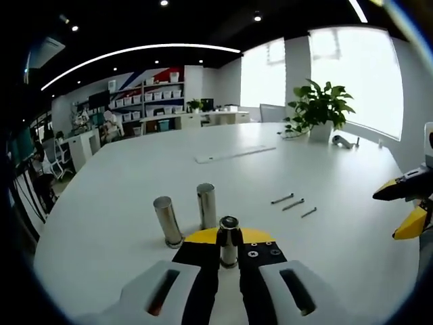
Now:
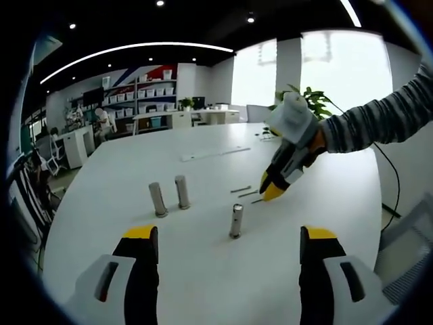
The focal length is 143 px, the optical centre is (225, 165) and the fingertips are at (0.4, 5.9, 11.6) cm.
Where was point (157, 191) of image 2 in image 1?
[168, 210]
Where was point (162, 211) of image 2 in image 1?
[175, 239]
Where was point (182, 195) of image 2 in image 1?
[207, 213]
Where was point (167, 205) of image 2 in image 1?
[183, 228]
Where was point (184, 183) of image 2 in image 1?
[211, 196]
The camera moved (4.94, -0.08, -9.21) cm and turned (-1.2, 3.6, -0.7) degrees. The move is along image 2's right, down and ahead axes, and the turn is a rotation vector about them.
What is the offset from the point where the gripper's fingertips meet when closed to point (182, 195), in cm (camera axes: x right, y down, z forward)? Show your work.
Match in image 1: (207, 213)
Lens distortion: too large to triangulate
Depth ~ 25.2 cm
Right of the camera ~ -8.0 cm
Down from the camera ~ 5.4 cm
From the fingertips = (right, down, depth) - fingertips = (-8.0, 5.4, 25.2) - (0.4, 5.9, 11.6) = (-8.4, -0.5, 13.6) cm
Between the fingers? no
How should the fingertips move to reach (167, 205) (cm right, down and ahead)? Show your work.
Match in image 1: (183, 228)
Lens distortion: small
Corrected for the turn = (183, 228) rotated by (1.2, -3.6, 0.7) degrees = (173, 225)
Shift in y = 225 - 205 = 20 px
Pixels from centre = 225 - 165 = 60 px
Depth = (focal length * move down - pixels from centre * move ahead) / shift = (143 * (-0.08) - 60 * (-9.21)) / 20 = (-11.44 - (-552.6)) / 20 = 541.16 / 20 = 27.1 cm
Right of the camera ~ -12.0 cm
Down from the camera ~ 8.2 cm
From the fingertips = (right, down, depth) - fingertips = (-12.0, 8.2, 27.1) - (0.4, 5.9, 11.6) = (-12.4, 2.3, 15.5) cm
Between the fingers? no
